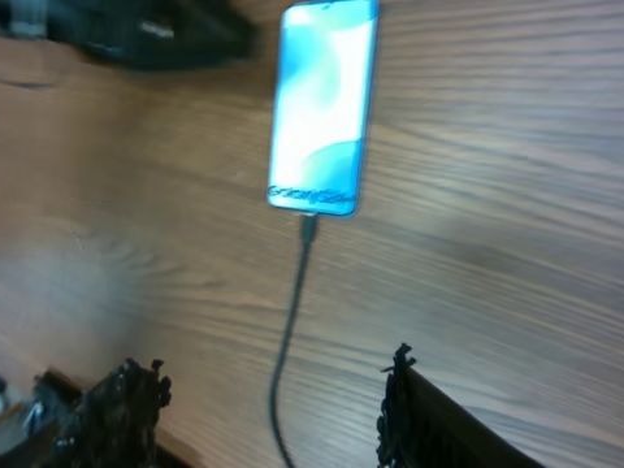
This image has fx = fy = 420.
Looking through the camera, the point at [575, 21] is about 0.262 meters away.
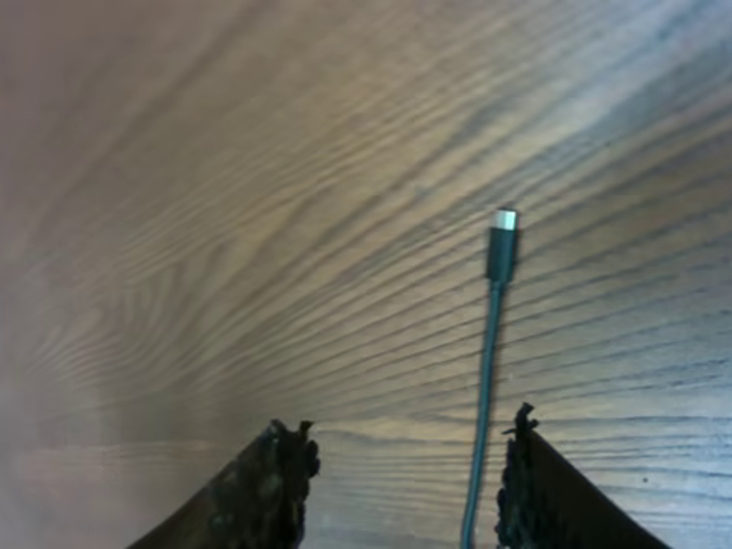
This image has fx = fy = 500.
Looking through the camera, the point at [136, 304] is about 0.388 meters away.
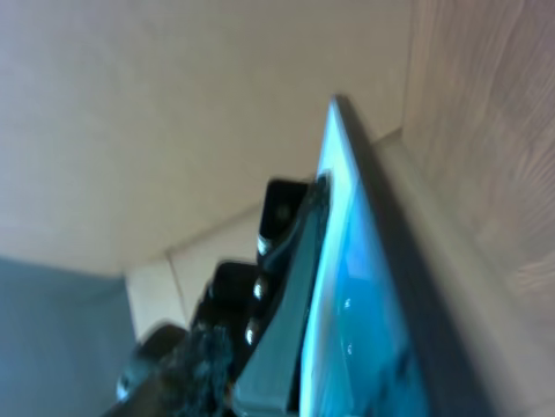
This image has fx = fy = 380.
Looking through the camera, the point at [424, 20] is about 0.518 meters away.
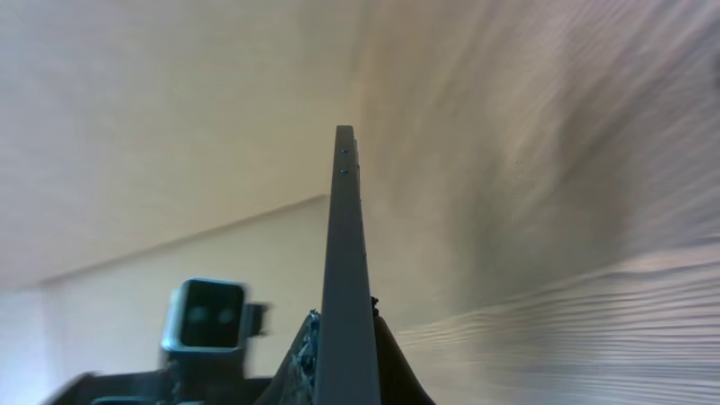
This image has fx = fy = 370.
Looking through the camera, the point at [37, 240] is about 0.616 meters away.
